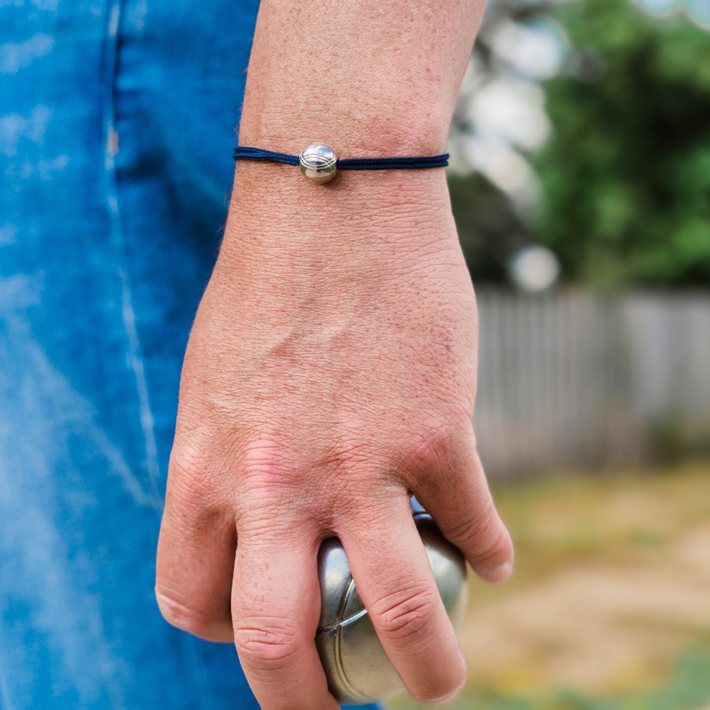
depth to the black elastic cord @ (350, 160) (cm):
40.3
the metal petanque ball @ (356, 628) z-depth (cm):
41.0
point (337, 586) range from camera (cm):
40.5
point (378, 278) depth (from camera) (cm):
40.2
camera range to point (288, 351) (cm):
40.1
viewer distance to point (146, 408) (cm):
45.0
